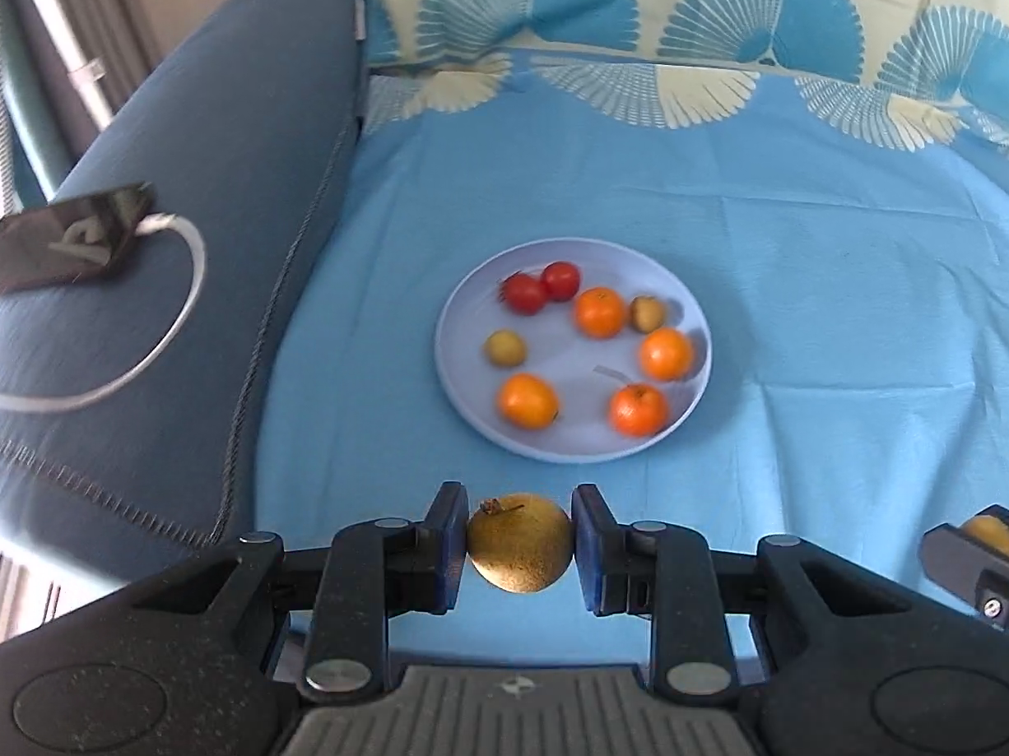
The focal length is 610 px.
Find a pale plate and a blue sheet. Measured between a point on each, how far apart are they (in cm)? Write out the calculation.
Pale plate: at (564, 359), depth: about 44.7 cm
Blue sheet: at (940, 336), depth: about 44.5 cm
Offset in the image plane: about 33.3 cm
Depth offset = 44.7 - 44.5 = 0.2 cm
Distance = sqrt(offset in the image plane^2 + depth offset^2) = sqrt(33.3^2 + 0.2^2) = 33.3 cm
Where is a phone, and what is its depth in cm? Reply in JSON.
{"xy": [71, 239], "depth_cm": 30.7}
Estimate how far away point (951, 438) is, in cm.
38.5
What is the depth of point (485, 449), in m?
0.405
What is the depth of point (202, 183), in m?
0.382
